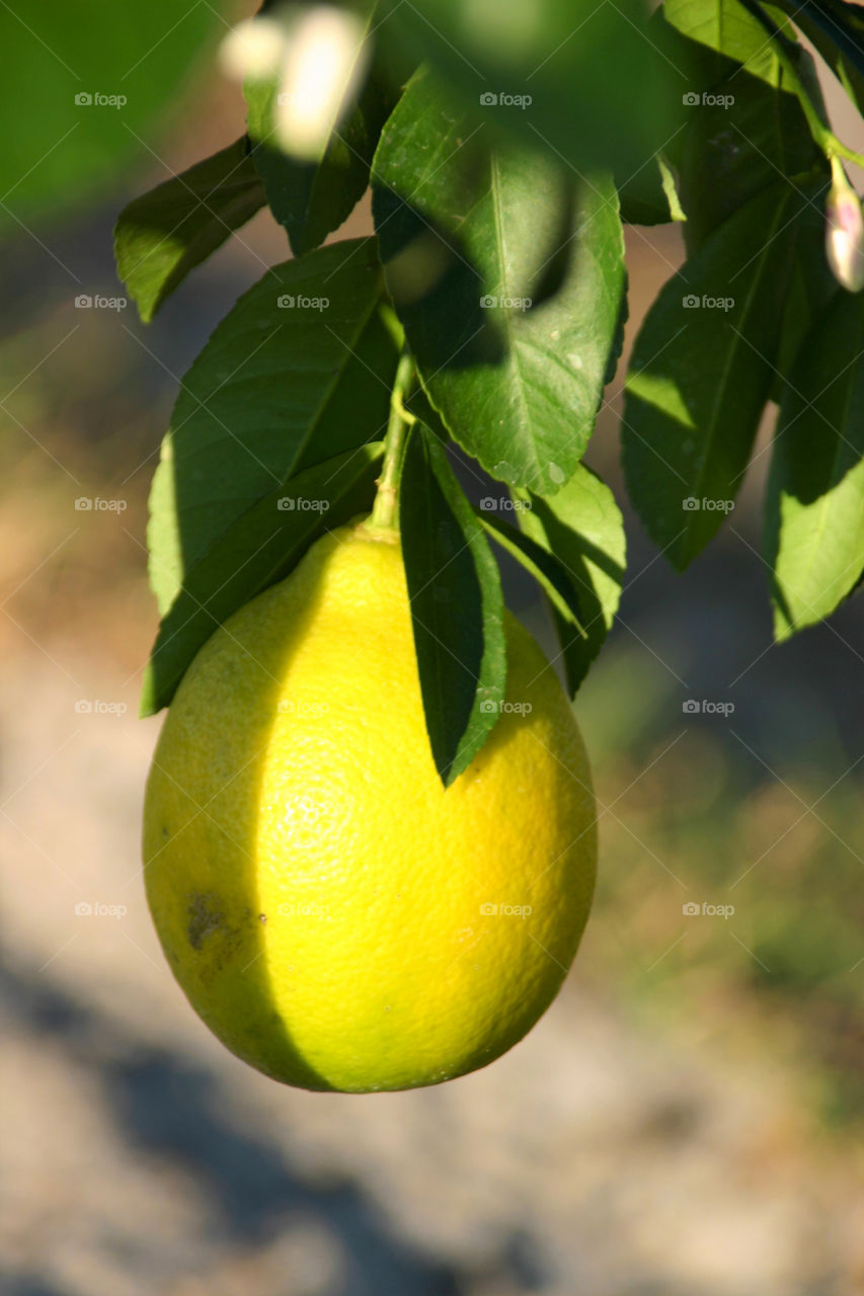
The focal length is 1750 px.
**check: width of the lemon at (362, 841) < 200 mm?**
yep

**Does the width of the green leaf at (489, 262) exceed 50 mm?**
nope

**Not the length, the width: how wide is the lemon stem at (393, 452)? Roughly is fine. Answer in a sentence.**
The span of the lemon stem at (393, 452) from edge to edge is 3 mm.

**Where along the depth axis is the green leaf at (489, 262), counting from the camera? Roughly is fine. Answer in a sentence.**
The camera sees the green leaf at (489, 262) at a depth of 242 mm.

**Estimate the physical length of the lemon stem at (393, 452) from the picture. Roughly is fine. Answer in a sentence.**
The overall length of the lemon stem at (393, 452) works out to 30 mm.

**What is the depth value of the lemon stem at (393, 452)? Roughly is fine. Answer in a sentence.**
The estimated depth of the lemon stem at (393, 452) from the camera is 290 mm.

